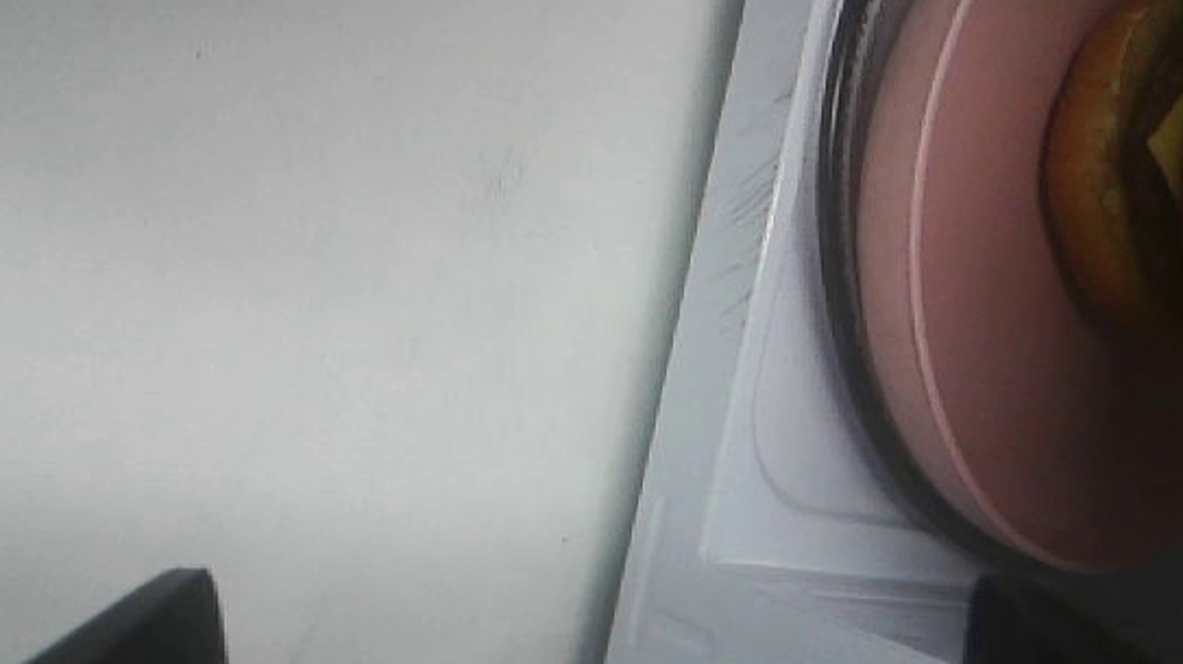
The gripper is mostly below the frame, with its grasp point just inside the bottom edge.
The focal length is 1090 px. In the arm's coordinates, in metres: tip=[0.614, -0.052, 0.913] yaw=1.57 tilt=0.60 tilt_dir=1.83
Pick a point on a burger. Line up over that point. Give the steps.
Burger: pixel (1171, 136)
Where the gripper would land: (200, 373)
Offset right in the image ≈ 0.222 m
Offset up in the image ≈ 0.054 m
Image right, in the arm's axes = (cos(yaw), sin(yaw)) = (cos(1.57), sin(1.57)) = (0.001, 1.000)
Image up, in the arm's axes = (-sin(yaw), cos(yaw)) = (-1.000, 0.001)
Move = offset right * image right + offset up * image up = 0.222 * (0.001, 1.000) + 0.054 * (-1.000, 0.001) = (-0.054, 0.222) m
Target = tip + move = (0.614, -0.052) + (-0.054, 0.222) = (0.560, 0.170) m
Length of the move = sqrt((-0.054)^2 + 0.222^2) = 0.228 m
Lined up to begin with (within 0.02 m)? 0.228 >= 0.02, so no
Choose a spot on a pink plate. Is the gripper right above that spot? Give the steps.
Pink plate: pixel (1083, 445)
Where the gripper would land: (200, 373)
Offset right in the image ≈ 0.242 m
Offset up in the image ≈ -0.038 m
Image right, in the arm's axes = (cos(yaw), sin(yaw)) = (cos(1.57), sin(1.57)) = (0.001, 1.000)
Image up, in the arm's axes = (-sin(yaw), cos(yaw)) = (-1.000, 0.001)
Move = offset right * image right + offset up * image up = 0.242 * (0.001, 1.000) + (-0.038) * (-1.000, 0.001) = (0.038, 0.242) m
Target = tip + move = (0.614, -0.052) + (0.038, 0.242) = (0.652, 0.190) m
Length of the move = sqrt(0.038^2 + 0.242^2) = 0.245 m
Lined up (within 0.02 m)? 0.245 >= 0.02, so no
